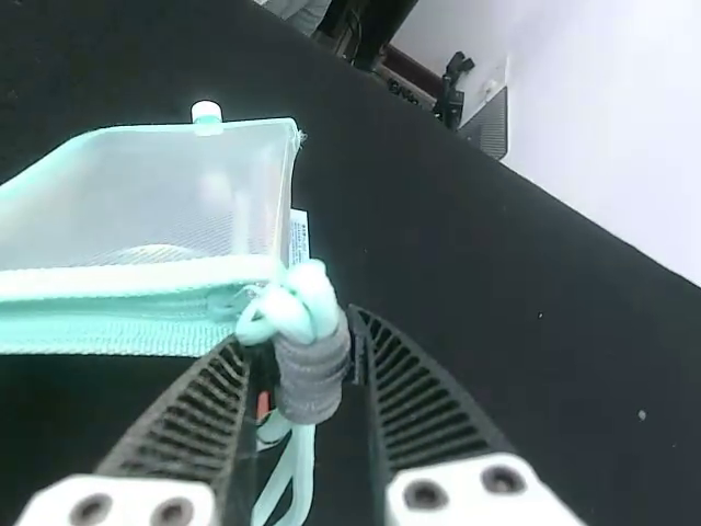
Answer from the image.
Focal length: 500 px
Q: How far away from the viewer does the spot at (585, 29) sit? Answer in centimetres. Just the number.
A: 102.6
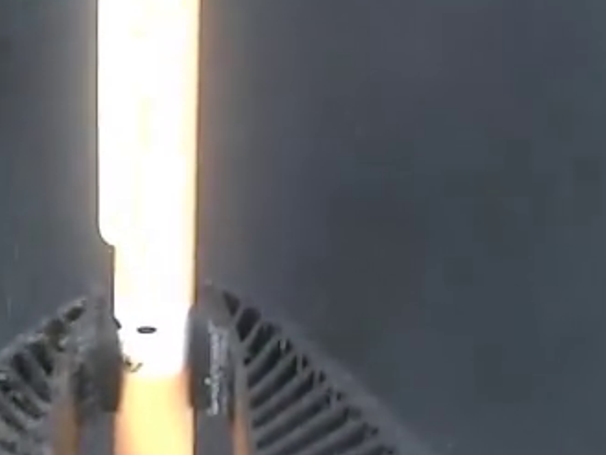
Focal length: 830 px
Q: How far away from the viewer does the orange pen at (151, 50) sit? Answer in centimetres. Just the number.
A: 12.5
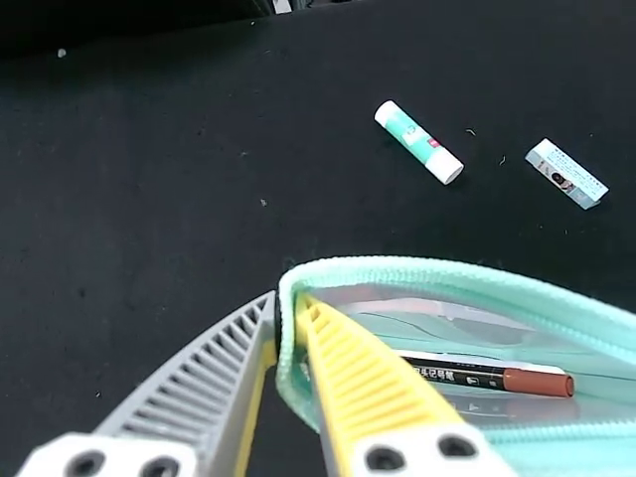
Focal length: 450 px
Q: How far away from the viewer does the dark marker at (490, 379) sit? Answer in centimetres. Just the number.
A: 21.5
